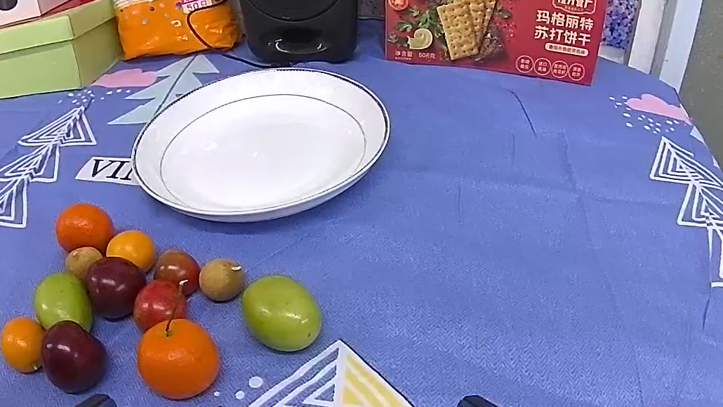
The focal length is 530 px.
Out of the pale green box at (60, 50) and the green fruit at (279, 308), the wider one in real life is the pale green box.
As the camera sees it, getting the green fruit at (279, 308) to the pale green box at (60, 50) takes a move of 0.252 metres left, 0.264 metres up and 0.255 metres forward.
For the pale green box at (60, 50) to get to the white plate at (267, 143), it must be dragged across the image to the right.
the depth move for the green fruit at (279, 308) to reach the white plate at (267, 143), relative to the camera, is farther
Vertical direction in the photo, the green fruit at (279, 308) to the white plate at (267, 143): up.
